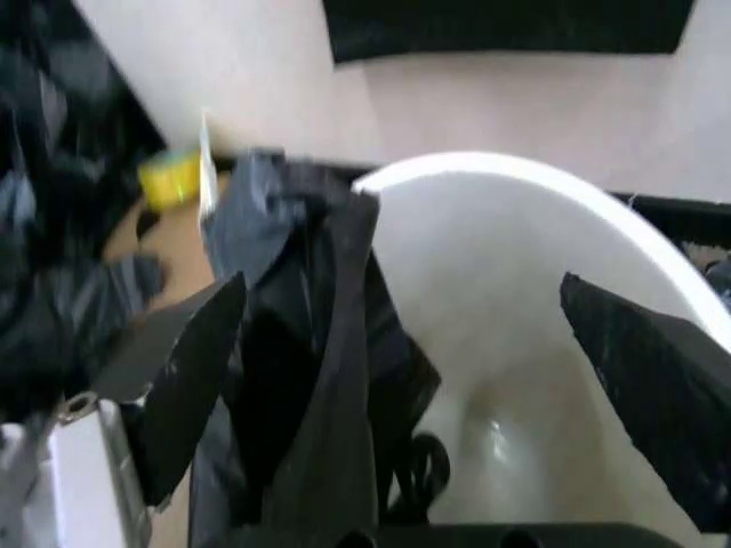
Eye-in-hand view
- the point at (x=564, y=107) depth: 0.39 m
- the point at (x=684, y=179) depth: 0.39 m
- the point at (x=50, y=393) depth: 0.56 m
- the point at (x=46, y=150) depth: 0.56 m
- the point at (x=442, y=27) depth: 0.35 m
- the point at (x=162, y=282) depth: 0.57 m
